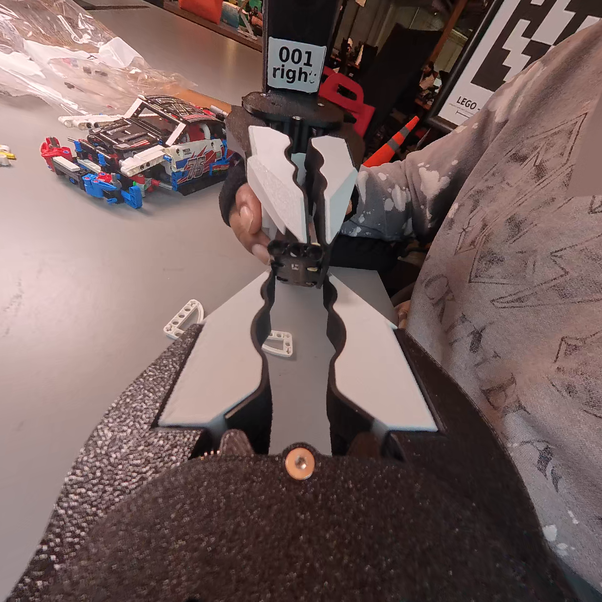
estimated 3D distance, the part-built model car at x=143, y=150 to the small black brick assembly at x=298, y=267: 293 millimeters
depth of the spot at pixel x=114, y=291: 207 millimeters
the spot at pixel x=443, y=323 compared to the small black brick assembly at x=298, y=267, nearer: The small black brick assembly at x=298, y=267
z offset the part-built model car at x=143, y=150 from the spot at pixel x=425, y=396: 218 millimeters
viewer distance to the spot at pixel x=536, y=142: 205 millimeters
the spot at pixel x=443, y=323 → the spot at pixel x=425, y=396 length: 201 millimeters
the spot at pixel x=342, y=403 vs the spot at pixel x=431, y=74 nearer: The spot at pixel x=342, y=403
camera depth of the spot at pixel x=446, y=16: 4476 millimeters
